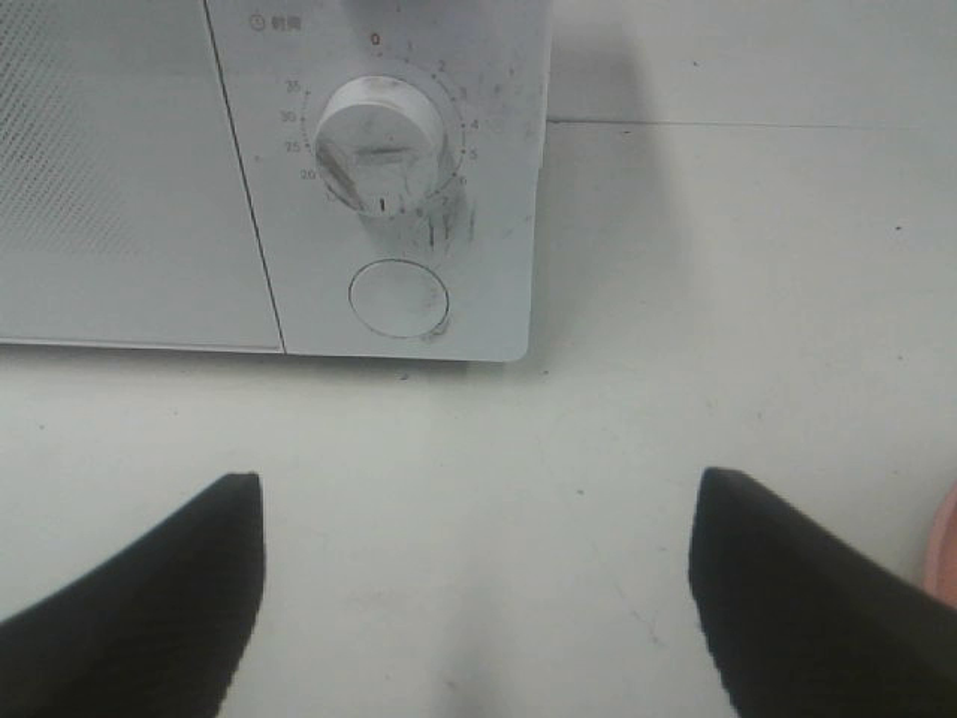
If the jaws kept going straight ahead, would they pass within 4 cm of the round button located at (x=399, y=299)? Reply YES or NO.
YES
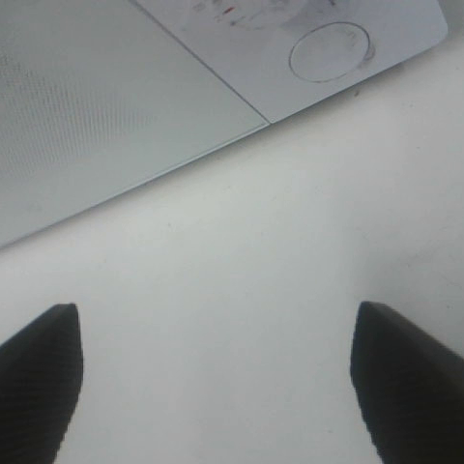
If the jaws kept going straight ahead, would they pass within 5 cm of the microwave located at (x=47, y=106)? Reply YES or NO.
NO
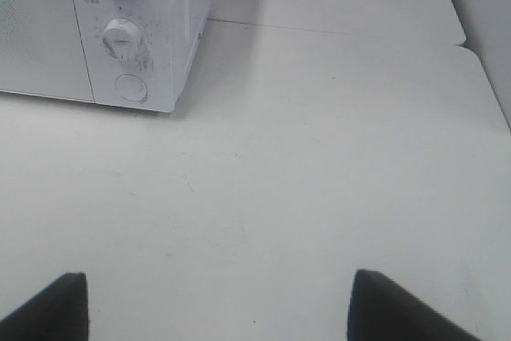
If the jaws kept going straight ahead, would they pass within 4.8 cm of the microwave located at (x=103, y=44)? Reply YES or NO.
NO
